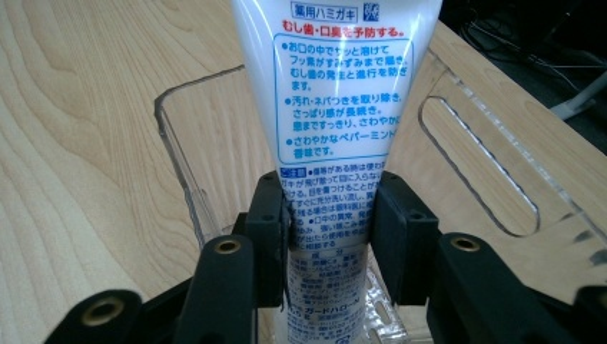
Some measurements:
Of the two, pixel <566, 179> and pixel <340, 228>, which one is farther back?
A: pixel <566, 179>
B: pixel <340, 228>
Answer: A
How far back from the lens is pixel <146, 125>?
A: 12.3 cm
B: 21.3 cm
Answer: B
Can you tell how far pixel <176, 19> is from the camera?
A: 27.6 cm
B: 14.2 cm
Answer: A
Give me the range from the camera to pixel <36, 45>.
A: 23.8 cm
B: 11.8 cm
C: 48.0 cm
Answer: A
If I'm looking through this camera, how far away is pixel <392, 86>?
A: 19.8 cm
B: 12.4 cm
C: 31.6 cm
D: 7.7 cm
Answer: D
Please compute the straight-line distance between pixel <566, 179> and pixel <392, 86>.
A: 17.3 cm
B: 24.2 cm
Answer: B
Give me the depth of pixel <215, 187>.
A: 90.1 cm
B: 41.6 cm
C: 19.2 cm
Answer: C
